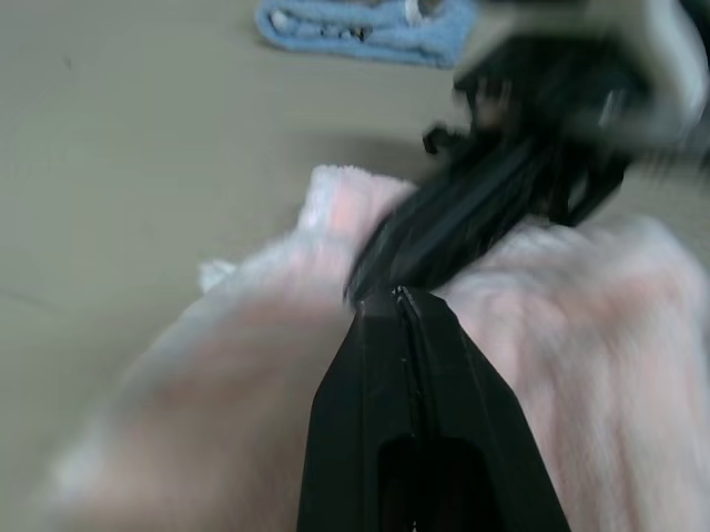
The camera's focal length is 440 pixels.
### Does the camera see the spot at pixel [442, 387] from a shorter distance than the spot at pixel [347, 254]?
Yep.

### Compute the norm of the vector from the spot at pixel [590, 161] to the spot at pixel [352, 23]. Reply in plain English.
They're about 26.3 cm apart.

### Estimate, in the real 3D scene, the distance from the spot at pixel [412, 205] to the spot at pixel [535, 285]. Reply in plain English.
Straight line: 4.8 cm.

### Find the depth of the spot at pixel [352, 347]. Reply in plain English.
It's about 7.4 cm away.

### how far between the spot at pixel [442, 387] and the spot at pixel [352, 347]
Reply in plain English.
Around 1.8 cm, point to point.

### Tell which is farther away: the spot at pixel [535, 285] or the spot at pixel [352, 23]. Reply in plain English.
the spot at pixel [352, 23]

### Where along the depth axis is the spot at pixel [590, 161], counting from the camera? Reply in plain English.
Somewhere near 13.6 cm.

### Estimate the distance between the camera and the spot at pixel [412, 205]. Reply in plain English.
Around 13.2 cm.

